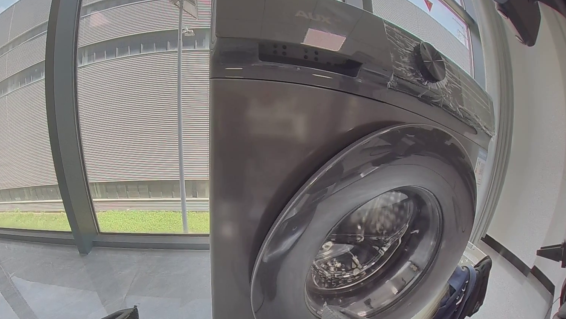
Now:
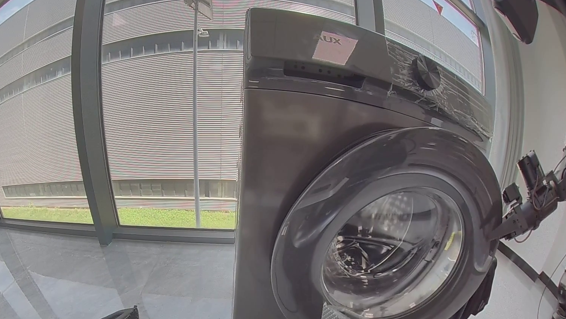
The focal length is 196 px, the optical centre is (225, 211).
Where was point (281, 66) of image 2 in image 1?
[256, 49]
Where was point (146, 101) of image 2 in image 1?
[129, 102]
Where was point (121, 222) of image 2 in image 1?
[102, 229]
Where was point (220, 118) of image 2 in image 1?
[206, 118]
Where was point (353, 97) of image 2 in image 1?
[346, 87]
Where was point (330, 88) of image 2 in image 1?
[319, 76]
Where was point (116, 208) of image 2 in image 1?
[96, 214]
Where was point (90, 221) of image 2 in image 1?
[69, 228]
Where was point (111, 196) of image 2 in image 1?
[89, 202]
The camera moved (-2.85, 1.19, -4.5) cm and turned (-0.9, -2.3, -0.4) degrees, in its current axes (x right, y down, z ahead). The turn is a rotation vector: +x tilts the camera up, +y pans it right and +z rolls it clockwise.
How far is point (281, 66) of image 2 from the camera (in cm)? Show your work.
Same point in image 1: (256, 49)
Lens distortion: too large to triangulate
Depth ≈ 21.5 cm
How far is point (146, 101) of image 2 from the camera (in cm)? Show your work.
Same point in image 1: (129, 102)
Lens distortion: too large to triangulate
Depth ≈ 90.7 cm
